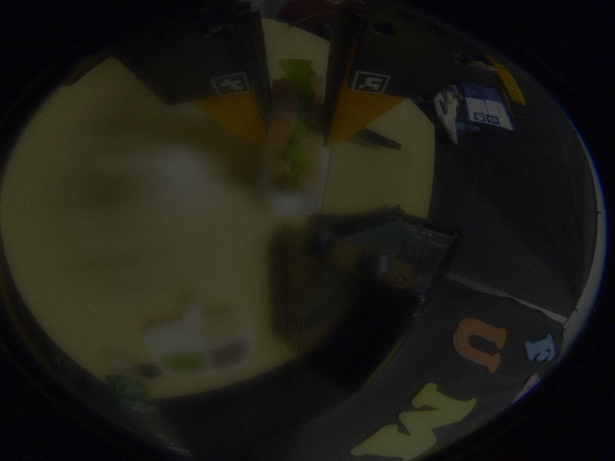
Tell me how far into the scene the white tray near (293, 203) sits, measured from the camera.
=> 9.5 inches
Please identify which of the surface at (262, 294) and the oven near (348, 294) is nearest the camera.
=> The oven near (348, 294)
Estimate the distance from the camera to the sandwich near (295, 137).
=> 4.4 inches
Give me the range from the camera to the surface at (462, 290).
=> 33.0 inches
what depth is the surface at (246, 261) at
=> 10.2 inches
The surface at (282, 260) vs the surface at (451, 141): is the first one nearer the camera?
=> Yes
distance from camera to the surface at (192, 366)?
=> 9.0 inches
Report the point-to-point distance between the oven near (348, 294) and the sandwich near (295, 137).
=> 6.2 inches
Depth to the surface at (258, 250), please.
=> 10.5 inches
